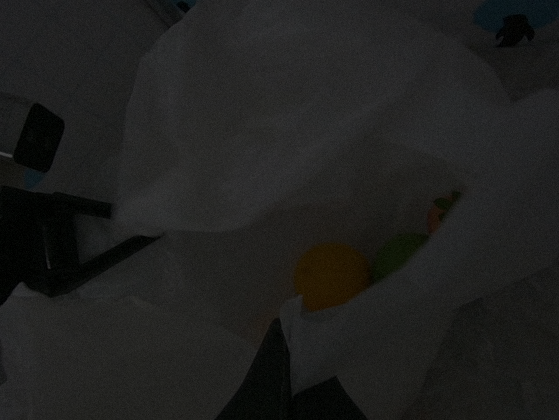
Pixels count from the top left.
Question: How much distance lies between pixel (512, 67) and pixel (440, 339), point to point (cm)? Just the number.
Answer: 33.3

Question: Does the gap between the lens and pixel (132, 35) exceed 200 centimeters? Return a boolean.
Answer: False

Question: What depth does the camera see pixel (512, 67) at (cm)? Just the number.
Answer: 40.8

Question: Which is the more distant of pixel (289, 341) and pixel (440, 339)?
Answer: pixel (440, 339)

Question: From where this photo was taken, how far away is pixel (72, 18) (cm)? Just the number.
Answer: 55.1

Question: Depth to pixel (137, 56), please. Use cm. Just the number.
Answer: 63.9

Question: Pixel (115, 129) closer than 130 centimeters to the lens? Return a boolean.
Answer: True

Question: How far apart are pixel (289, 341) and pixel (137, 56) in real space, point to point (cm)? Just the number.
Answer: 70.3

